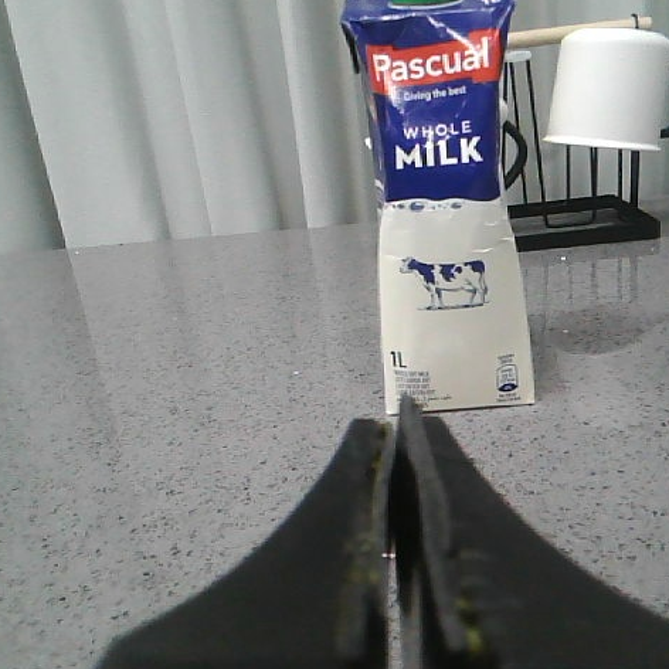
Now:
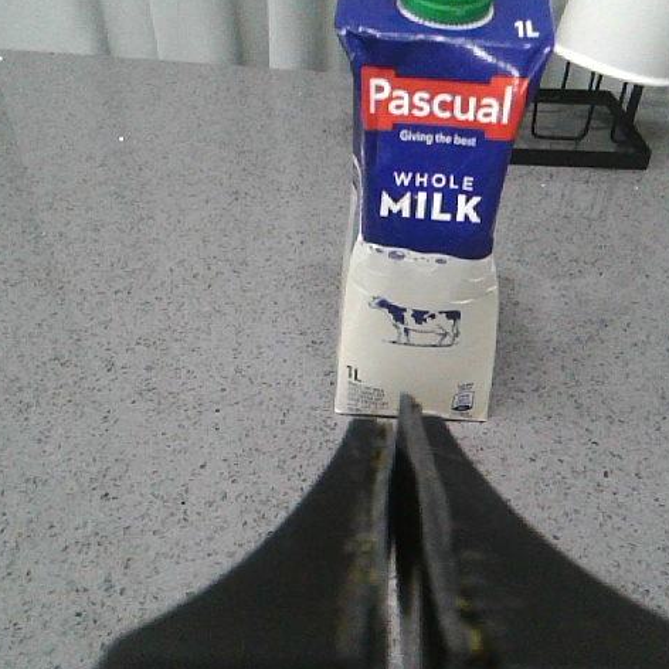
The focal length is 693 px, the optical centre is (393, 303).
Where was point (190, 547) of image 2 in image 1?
[254, 516]
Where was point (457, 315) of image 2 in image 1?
[481, 266]
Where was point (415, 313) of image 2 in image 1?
[443, 269]
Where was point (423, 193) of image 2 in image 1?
[430, 142]
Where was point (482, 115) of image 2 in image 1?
[467, 64]
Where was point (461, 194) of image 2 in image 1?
[462, 138]
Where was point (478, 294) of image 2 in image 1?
[496, 241]
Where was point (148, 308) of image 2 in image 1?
[207, 372]
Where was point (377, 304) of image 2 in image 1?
[408, 266]
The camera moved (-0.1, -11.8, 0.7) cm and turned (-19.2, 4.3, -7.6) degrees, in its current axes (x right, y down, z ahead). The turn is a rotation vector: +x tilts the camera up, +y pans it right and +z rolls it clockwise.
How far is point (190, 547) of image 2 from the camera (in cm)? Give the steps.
Match in image 1: (254, 516)
Lens distortion: small
With the camera's turn undone = (254, 516) rotated by (19.2, -4.3, 7.6) degrees = (194, 257)
Disparity in y = 257 - 547 = -290 px
Pixels from centre = 257 - 303 = -46 px
Depth = (focal length * move down - pixels from centre * move ahead) / disparity = (693 * (-11.8) - (-46) * 0.7) / (-290) = (-8177.4 - (-32.2)) / (-290) = -8145.2 / (-290) = 28.1 cm
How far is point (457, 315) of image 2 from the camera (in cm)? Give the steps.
Match in image 1: (481, 266)
Lens distortion: small
With the camera's turn undone = (481, 266) rotated by (19.2, -4.3, 7.6) degrees = (453, 31)
Disparity in y = 31 - 315 = -284 px
Pixels from centre = 31 - 303 = -272 px
Depth = (focal length * move down - pixels from centre * move ahead) / disparity = (693 * (-11.8) - (-272) * 0.7) / (-284) = (-8177.4 - (-190.4)) / (-284) = -7987 / (-284) = 28.1 cm
